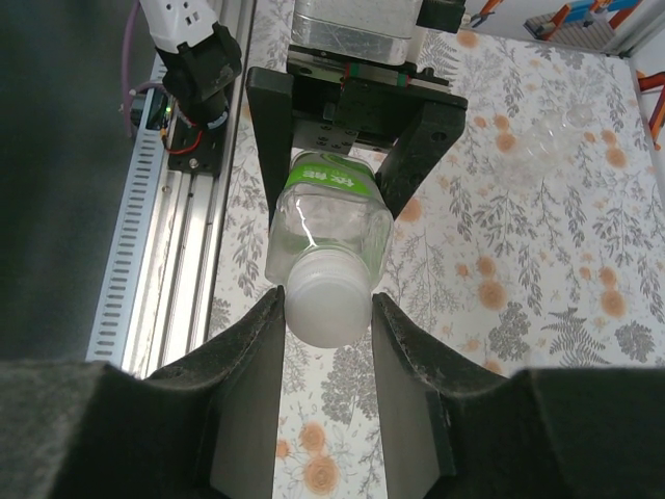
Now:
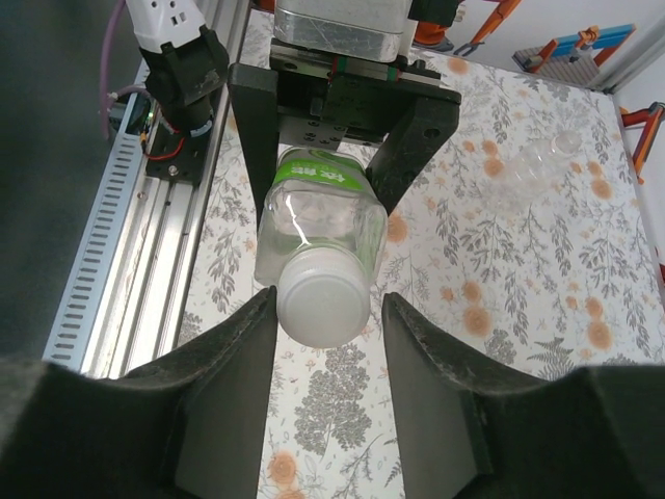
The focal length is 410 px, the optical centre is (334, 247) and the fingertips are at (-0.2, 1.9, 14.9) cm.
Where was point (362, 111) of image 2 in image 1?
[372, 116]
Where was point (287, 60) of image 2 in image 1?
[302, 65]
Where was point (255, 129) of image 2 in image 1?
[270, 131]
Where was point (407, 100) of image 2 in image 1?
[416, 105]
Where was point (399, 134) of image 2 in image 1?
[407, 137]
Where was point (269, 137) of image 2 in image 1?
[284, 138]
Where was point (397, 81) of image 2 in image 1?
[406, 87]
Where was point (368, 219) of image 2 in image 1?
[374, 223]
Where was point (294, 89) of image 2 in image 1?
[309, 94]
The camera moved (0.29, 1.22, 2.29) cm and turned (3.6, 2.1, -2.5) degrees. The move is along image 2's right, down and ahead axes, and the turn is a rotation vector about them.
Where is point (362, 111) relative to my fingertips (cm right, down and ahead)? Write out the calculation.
In image 1: (372, 116)
Lens distortion: small
Without the rotation = (372, 116) rotated by (-3.6, -2.1, 2.5) degrees = (361, 146)
Disparity in y = 146 - 111 = 35 px
Pixels from centre = 146 - 247 = -101 px
Depth = (focal length * move down - pixels from centre * move ahead) / disparity = (410 * 1.22 - (-101) * 2.29) / 35 = (500.2 - (-231.29)) / 35 = 731.49 / 35 = 20.9 cm
Right of the camera = (x - centre x) * depth / focal length = (362 - 334) * 20.9 / 410 = 1.4 cm
Down from the camera = (y - centre y) * depth / focal length = (111 - 247) * 20.9 / 410 = -6.9 cm
Offset = (right, down, depth) - fingertips = (1.4, -6.9, 20.9) - (-0.2, 1.9, 14.9) = (1.6, -8.8, 6.0) cm
Between the fingers? no
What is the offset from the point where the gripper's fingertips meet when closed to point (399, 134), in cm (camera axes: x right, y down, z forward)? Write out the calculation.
In image 1: (407, 137)
Lens distortion: small
Without the rotation = (407, 137) rotated by (-3.6, -2.1, 2.5) degrees = (395, 168)
Disparity in y = 168 - 134 = 34 px
Pixels from centre = 168 - 247 = -79 px
Depth = (focal length * move down - pixels from centre * move ahead) / disparity = (410 * 1.22 - (-79) * 2.29) / 34 = (500.2 - (-180.91)) / 34 = 681.11 / 34 = 20.0 cm
Right of the camera = (x - centre x) * depth / focal length = (399 - 334) * 20.0 / 410 = 3.2 cm
Down from the camera = (y - centre y) * depth / focal length = (134 - 247) * 20.0 / 410 = -5.5 cm
Offset = (right, down, depth) - fingertips = (3.2, -5.5, 20.0) - (-0.2, 1.9, 14.9) = (3.4, -7.4, 5.1) cm
Between the fingers? no
